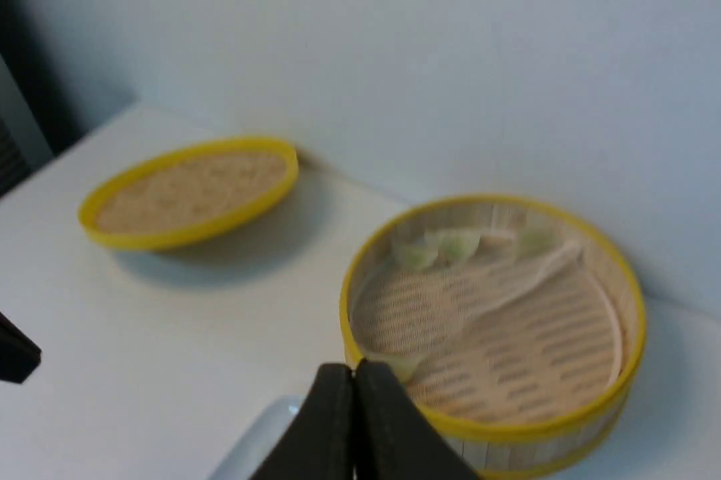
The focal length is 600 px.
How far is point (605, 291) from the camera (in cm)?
54.4
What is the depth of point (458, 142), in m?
0.620
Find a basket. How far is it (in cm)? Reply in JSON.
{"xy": [561, 427], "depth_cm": 42.8}
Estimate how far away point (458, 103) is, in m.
0.587
